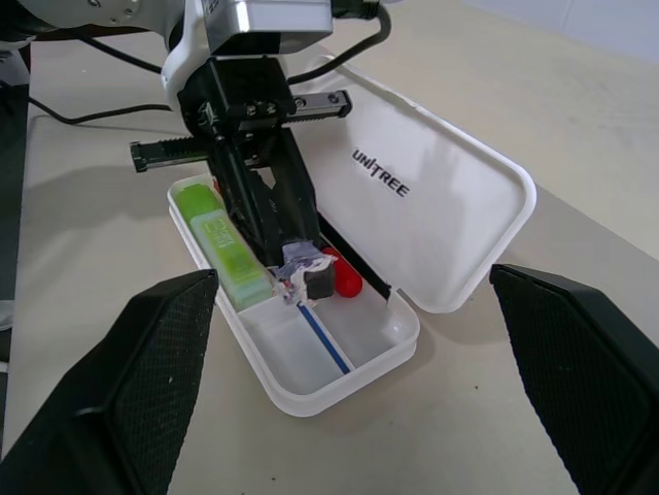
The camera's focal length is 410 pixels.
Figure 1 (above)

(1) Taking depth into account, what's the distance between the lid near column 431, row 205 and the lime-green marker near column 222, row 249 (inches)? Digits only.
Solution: 5.0
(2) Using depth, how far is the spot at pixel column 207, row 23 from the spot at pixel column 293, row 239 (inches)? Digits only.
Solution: 3.8
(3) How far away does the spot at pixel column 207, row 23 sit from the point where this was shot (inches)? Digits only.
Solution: 6.3
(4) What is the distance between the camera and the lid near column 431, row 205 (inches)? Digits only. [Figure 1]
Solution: 8.7
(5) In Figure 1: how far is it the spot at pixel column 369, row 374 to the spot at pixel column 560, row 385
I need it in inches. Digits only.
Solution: 5.3
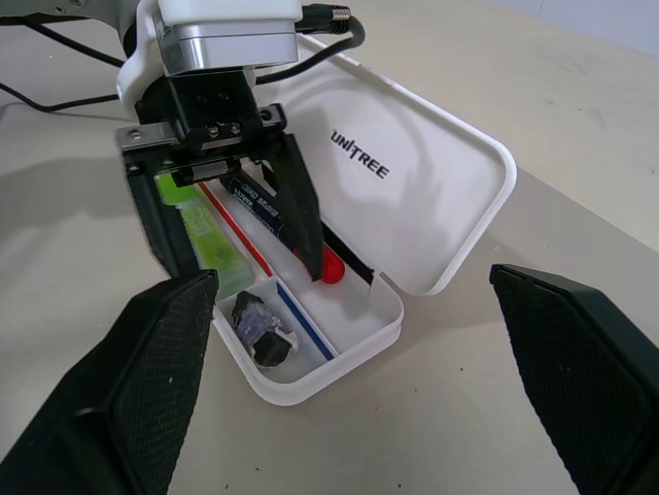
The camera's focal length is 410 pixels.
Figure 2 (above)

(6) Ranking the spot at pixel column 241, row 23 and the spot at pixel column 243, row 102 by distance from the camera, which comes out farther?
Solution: spot at pixel column 243, row 102
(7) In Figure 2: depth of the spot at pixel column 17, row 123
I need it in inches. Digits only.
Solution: 14.1
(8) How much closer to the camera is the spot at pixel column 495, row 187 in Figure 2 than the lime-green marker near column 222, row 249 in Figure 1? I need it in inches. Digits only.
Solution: 2.7
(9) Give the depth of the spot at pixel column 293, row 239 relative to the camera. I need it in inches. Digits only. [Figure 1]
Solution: 7.5
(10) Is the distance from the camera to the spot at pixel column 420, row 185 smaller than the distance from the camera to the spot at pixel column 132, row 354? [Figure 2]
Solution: No.
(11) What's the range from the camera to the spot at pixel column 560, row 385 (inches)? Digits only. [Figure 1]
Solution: 2.9
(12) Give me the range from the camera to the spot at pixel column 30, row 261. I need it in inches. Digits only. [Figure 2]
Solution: 9.7
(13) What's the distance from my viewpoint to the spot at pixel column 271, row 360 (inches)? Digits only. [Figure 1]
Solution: 8.4
